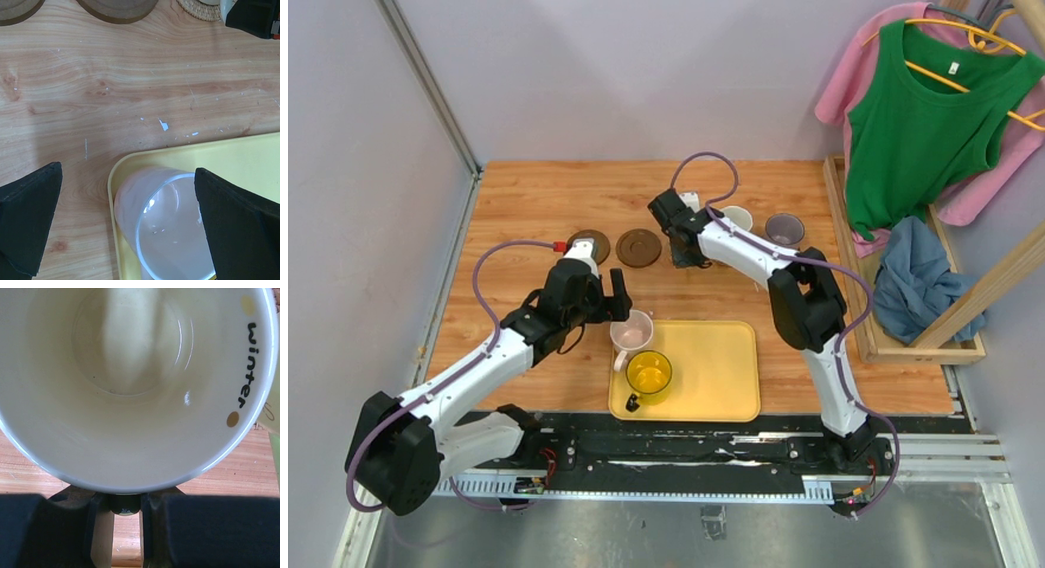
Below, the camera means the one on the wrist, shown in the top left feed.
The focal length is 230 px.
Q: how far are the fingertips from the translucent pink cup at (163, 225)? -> From the fingertips, the distance to the translucent pink cup at (163, 225) comes to 13.7 centimeters.
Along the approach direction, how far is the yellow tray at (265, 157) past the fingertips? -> Along the tool axis, the yellow tray at (265, 157) sits beyond the tool tip by 10.0 centimeters.
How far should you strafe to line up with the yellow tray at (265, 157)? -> Relative to the jaws, the side-to-side position of the yellow tray at (265, 157) is 18.1 centimeters to the right.
